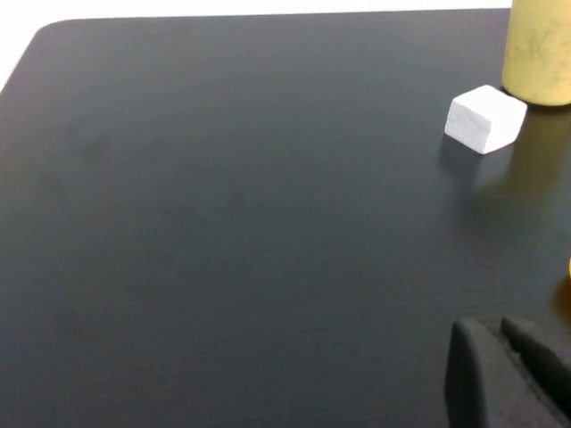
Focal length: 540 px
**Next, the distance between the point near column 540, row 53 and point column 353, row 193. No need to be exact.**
19 cm

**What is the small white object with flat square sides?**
A white cube

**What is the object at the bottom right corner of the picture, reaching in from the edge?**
A dark gripper

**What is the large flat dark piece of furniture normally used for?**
Putting things on

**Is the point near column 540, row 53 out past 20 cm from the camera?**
yep

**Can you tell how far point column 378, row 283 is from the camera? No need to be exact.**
26 cm

